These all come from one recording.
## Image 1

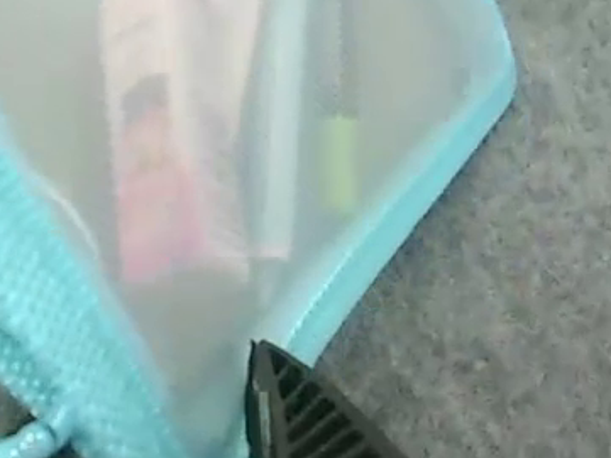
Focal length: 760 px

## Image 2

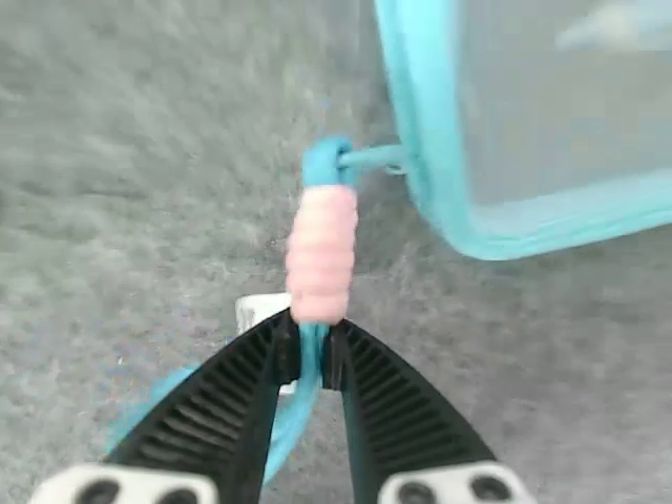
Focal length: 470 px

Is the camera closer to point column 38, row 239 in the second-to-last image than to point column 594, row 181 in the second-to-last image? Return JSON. {"answer": true}
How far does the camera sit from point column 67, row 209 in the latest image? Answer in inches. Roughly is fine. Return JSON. {"answer_in": 7}
